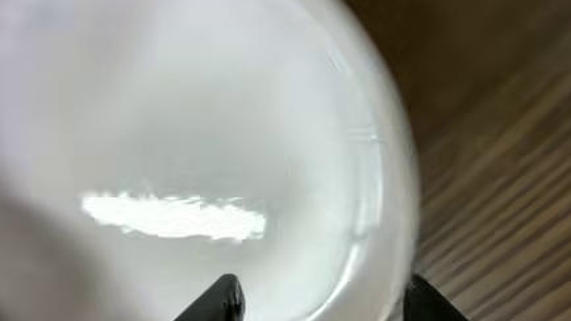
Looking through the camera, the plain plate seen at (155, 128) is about 17 centimeters away.
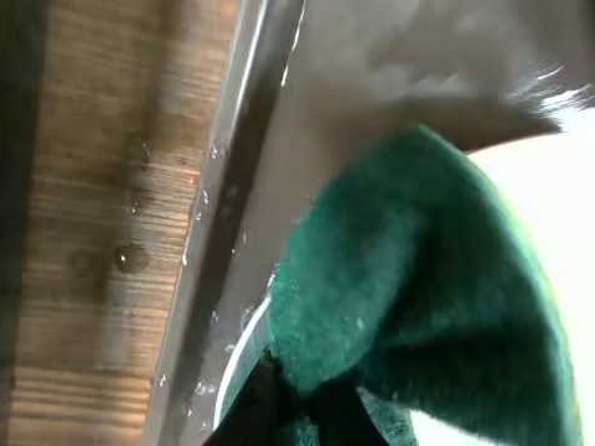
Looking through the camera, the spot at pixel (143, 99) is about 9 centimeters away.
